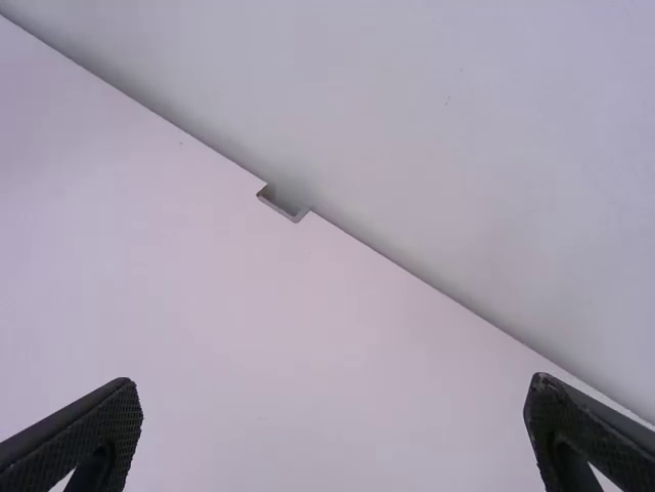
[request] What's the 3D distance point column 516, row 145 to point column 40, row 181? In centimetres, please.
[reply] Around 48.2 centimetres.
[request] Identify the one closer to the camera: point column 447, row 416 or point column 375, row 206.
[reply] Point column 447, row 416.
[request] Point column 570, row 401 nearer to the lens than point column 367, row 371? Write 1 for yes and 0 for no.
[reply] 1
[request] I want to know how far point column 478, row 187 is from the camera. In centimetres, please.
[reply] Around 39.7 centimetres.
[request] Tell me how far into the scene point column 516, row 145 sits, measured from the camera. In centimetres, please.
[reply] Around 35.4 centimetres.
[request] From the camera, how far is point column 40, row 181? In centimetres, please.
[reply] Around 42.7 centimetres.
